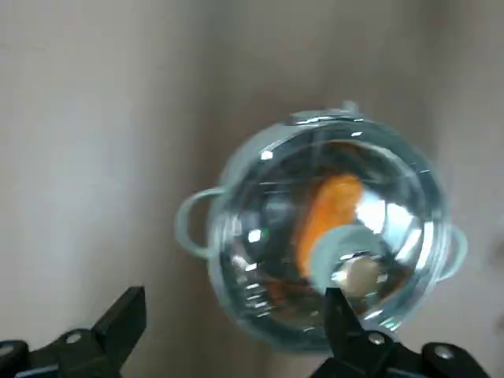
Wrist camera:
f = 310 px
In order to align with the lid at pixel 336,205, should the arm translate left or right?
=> right
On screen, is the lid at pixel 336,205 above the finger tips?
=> yes
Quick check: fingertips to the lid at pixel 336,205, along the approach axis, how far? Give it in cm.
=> approx. 20.4 centimeters
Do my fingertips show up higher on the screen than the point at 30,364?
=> yes
